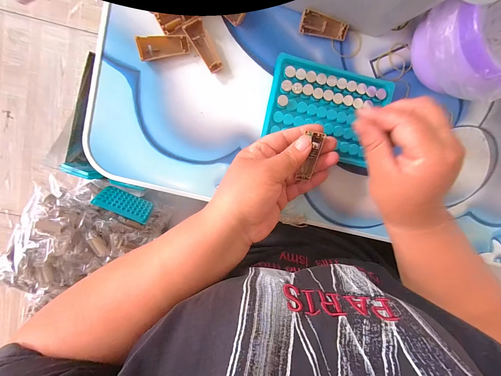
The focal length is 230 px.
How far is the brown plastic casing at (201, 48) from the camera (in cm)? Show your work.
Edge pixels: (189, 20), (216, 72)
Actual size ≈ 6.1 cm
Size in pixels = √((216 − 189)² + (72 − 20)²) = 59 px
Distance = focal length × actual size / size in pixels = 230 × 6.1 / 59 = 23.8 cm
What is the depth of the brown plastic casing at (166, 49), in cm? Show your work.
Edge pixels: (137, 49), (189, 45)
Actual size ≈ 5.3 cm
Size in pixels = √((189 − 137)² + (49 − 45)²) = 52 px
Distance = focal length × actual size / size in pixels = 230 × 5.3 / 52 = 23.4 cm
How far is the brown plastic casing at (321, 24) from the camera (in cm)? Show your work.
Edge pixels: (300, 20), (347, 32)
Actual size ≈ 5.1 cm
Size in pixels = √((347 − 300)² + (32 − 20)²) = 49 px
Distance = focal length × actual size / size in pixels = 230 × 5.1 / 49 = 23.9 cm
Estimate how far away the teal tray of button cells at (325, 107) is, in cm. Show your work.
Edge pixels: (274, 71), (391, 102)
Actual size ≈ 13.3 cm
Size in pixels = √((391 − 274)² + (102 − 71)²) = 121 px
Distance = focal length × actual size / size in pixels = 230 × 13.3 / 121 = 25.3 cm
